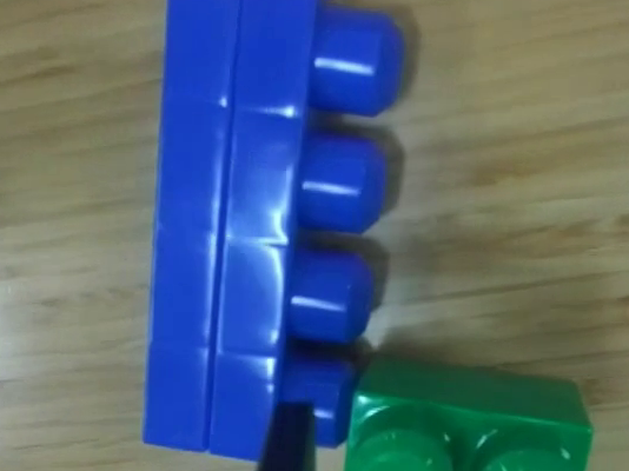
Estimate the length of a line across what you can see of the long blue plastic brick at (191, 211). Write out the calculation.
True span: about 1.7 cm
Endpoints: (157, 209), (222, 214)
Apparent span = sqrt((222 - 157)^2 + (214 - 209)^2) = 65 px
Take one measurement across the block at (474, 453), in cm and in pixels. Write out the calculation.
True span: about 6.1 cm
Endpoints: (350, 436), (584, 469)
Apparent span = sqrt((584 - 350)^2 + (469 - 436)^2) = 236 px
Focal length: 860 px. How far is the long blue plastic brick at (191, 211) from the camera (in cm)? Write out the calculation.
Distance = focal length * true span / apparent span = 860 * 1.7 / 65 = 22.5 cm
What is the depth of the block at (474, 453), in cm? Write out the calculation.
Distance = focal length * true span / apparent span = 860 * 6.1 / 236 = 22.2 cm
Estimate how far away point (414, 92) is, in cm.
24.3
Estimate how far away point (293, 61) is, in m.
0.213
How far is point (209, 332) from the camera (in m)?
0.233
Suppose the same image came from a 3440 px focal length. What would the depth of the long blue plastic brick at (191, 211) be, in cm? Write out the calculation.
Distance = focal length * true span / apparent span = 3440 * 1.7 / 65 = 90.0 cm
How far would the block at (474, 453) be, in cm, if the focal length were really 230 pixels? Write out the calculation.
Distance = focal length * true span / apparent span = 230 * 6.1 / 236 = 5.9 cm
